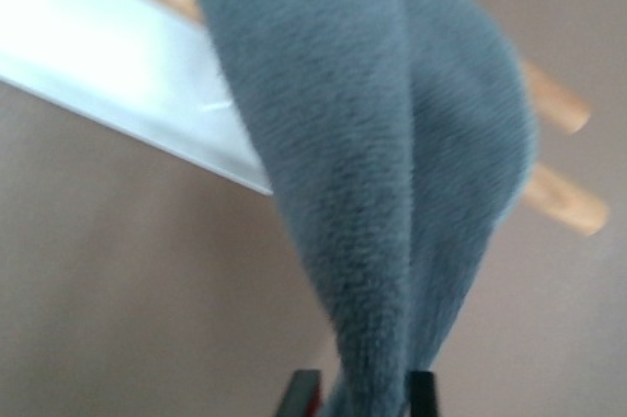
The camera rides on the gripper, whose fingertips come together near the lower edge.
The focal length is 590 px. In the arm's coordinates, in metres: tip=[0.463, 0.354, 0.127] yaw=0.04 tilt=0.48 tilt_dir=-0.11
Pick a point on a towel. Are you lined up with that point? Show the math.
Towel: pixel (375, 82)
Going straight down, the gripper lands at: (255, 279)
Offset right in the image ≈ 0.002 m
Offset up in the image ≈ 0.089 m
Image right, in the arm's axes = (cos(yaw), sin(yaw)) = (cos(0.04), sin(0.04)) = (0.999, 0.040)
Image up, in the arm's axes = (-sin(yaw), cos(yaw)) = (-0.040, 0.999)
Move = offset right * image right + offset up * image up = 0.002 * (0.999, 0.040) + 0.089 * (-0.040, 0.999) = (-0.002, 0.089) m
New position = tip + move = (0.463, 0.354) + (-0.002, 0.089) = (0.461, 0.443) m
Length of the move = sqrt((-0.002)^2 + 0.089^2) = 0.089 m
Lined up (within 0.02 m)? 0.089 >= 0.02, so no
